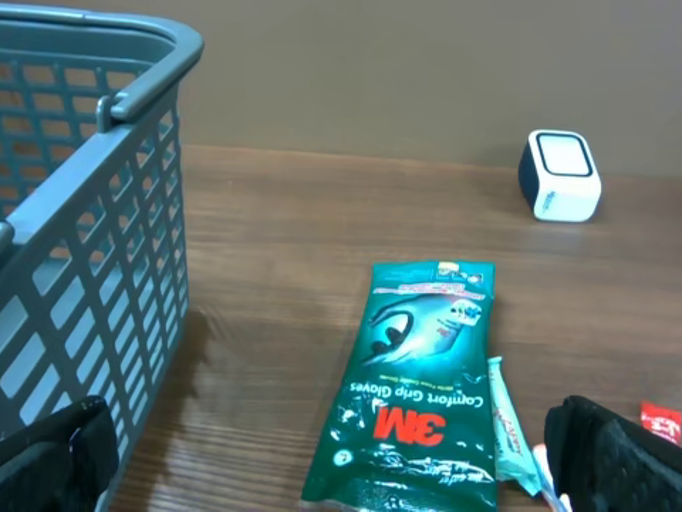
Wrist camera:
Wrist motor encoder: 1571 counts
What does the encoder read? The wrist motor encoder reads 1571 counts.
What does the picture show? A wooden surface holds a grey-blue plastic basket, a green 3M glove packet, a small white and dark device and a few small wrapped items, with black gripper fingers at the edges.
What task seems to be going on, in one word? Sorting
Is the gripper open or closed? The gripper is open.
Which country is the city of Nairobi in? Nairobi is in Kenya.
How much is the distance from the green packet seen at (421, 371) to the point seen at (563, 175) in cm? 39.6 centimeters
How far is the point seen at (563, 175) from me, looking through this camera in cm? 64.1 centimeters
